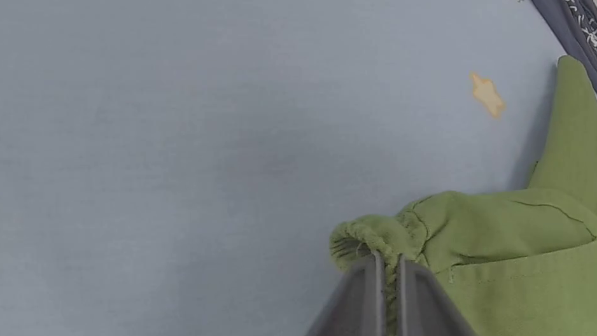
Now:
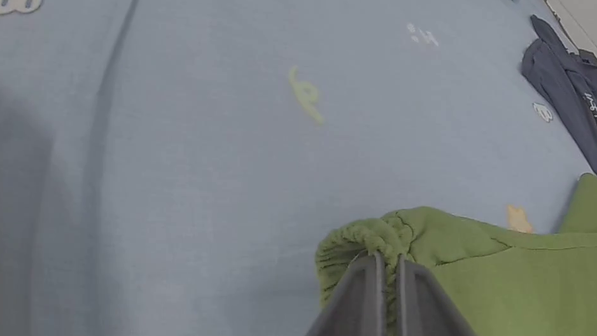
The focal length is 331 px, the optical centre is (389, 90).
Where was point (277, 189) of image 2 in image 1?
[119, 18]
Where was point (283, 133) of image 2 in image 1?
out of view
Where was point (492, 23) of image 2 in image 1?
out of view
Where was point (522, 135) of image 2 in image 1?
[487, 5]
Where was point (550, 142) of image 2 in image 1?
[521, 20]
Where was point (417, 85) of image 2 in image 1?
out of view
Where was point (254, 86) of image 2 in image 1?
out of view
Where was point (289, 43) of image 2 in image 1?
out of view
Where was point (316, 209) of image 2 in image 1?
[173, 45]
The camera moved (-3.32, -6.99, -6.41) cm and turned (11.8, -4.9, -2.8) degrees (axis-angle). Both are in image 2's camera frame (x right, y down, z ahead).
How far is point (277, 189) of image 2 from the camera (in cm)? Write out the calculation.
Match in image 1: (119, 18)
Lens distortion: too large to triangulate
Estimated depth ~ 18.9 cm
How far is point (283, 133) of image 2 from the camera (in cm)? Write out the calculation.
Match in image 1: out of view, so can't triangulate
Estimated depth ~ 21.6 cm
